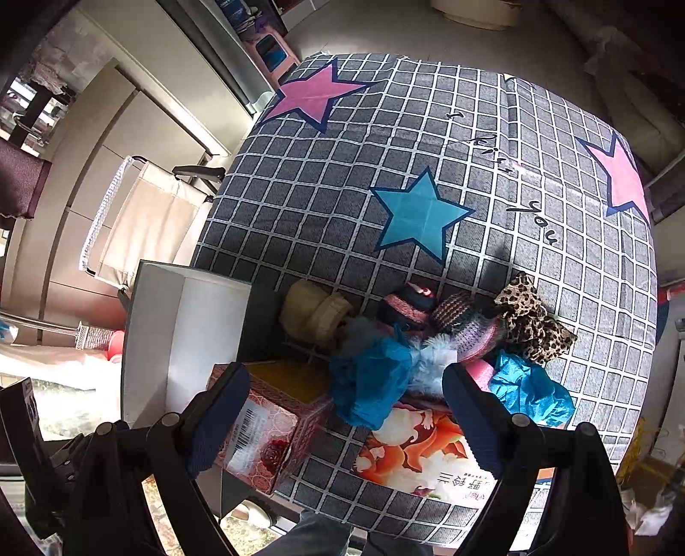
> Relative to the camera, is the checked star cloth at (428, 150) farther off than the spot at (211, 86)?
No
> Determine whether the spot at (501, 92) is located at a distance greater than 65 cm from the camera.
No
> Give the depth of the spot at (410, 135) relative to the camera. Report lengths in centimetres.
Roughly 33.2 cm
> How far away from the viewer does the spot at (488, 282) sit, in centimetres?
Roughly 27.7 cm
